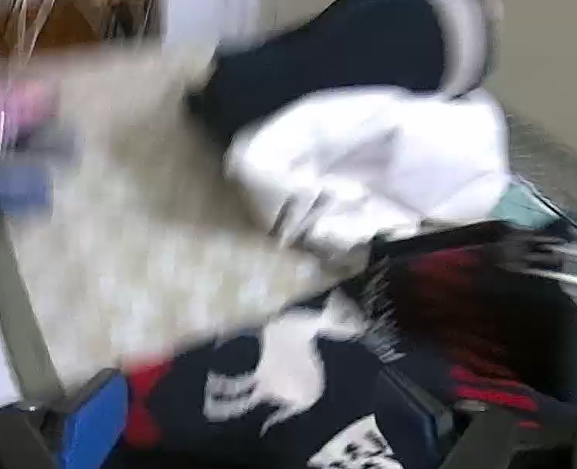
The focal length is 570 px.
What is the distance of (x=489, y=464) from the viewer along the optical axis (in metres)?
0.075

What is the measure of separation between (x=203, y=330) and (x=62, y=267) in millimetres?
100

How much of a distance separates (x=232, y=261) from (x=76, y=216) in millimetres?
116

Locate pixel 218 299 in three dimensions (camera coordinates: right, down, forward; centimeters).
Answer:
(-4.0, 3.8, 33.0)

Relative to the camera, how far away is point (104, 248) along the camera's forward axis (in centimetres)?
35.2

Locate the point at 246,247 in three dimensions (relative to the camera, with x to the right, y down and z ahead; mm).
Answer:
(-27, 8, 372)

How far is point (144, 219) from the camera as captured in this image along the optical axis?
0.384 meters

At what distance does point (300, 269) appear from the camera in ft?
1.179

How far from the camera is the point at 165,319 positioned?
310 mm

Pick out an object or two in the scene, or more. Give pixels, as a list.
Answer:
- patterned garment (415, 365)

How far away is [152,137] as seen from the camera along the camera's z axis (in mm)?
478

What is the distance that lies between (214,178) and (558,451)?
1.255 ft

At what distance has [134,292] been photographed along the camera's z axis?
0.323 m

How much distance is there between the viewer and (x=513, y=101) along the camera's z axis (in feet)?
1.689
